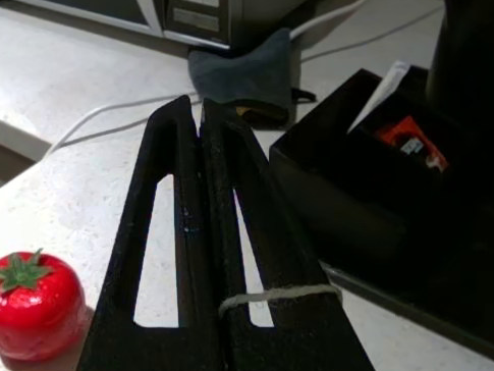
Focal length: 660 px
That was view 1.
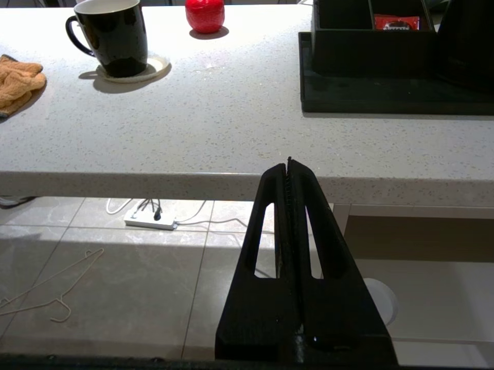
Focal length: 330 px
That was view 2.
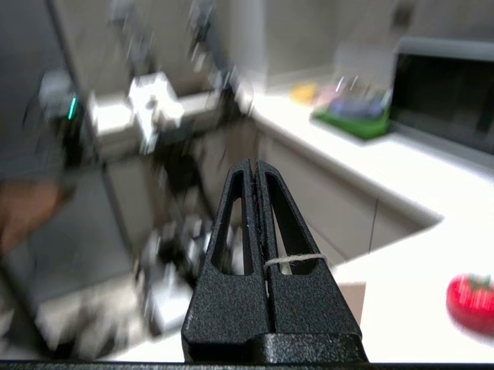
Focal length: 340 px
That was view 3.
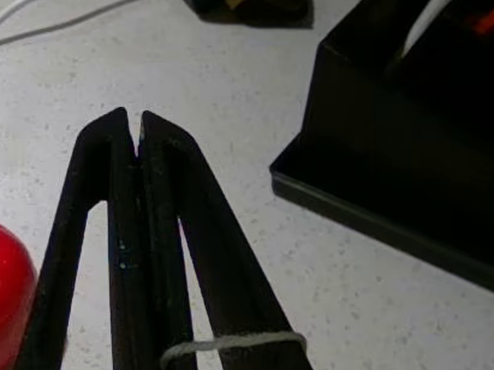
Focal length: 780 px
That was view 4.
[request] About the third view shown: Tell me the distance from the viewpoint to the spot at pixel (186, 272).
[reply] approx. 148.8 centimetres
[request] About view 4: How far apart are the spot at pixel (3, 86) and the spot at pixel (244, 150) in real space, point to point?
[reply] approx. 16.9 centimetres
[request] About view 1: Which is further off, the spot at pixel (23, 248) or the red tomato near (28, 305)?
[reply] the spot at pixel (23, 248)
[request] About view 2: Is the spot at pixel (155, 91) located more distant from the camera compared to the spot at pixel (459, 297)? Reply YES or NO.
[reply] NO
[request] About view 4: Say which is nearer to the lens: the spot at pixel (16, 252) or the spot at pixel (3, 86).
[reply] the spot at pixel (16, 252)
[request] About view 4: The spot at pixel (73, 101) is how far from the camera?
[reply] approx. 50.3 centimetres
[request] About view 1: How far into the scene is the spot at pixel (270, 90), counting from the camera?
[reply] approx. 71.0 centimetres
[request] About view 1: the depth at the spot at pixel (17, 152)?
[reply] approx. 73.0 centimetres
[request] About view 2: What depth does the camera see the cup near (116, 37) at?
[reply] approx. 46.1 centimetres
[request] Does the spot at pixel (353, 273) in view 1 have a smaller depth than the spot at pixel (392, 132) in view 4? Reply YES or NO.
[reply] NO
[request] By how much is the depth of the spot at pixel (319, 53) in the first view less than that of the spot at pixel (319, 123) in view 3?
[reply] 37.6 centimetres
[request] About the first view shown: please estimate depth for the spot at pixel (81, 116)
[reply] approx. 70.0 centimetres
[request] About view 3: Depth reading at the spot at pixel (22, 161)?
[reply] approx. 147.3 centimetres
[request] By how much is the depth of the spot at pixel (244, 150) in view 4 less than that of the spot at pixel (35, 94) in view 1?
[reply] 27.7 centimetres
